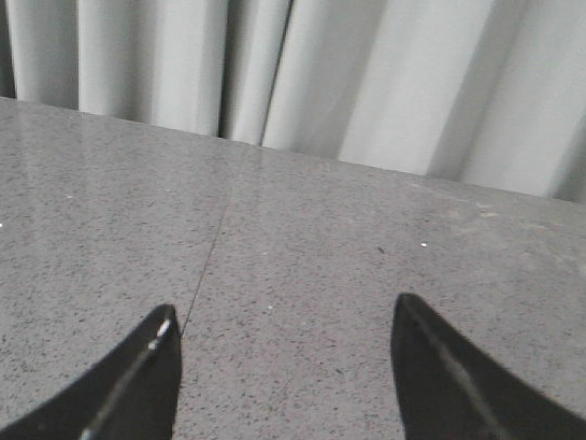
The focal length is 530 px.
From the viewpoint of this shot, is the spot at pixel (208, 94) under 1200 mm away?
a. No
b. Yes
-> b
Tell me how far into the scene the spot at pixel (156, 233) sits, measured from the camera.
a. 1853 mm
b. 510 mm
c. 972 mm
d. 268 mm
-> b
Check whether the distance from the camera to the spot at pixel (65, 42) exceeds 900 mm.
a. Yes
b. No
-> b
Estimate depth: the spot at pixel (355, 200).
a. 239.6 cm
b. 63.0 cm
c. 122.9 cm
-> b
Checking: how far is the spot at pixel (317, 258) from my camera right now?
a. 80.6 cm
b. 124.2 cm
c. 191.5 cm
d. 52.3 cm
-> d
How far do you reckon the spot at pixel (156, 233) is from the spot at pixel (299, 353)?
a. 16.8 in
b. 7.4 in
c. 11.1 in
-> b
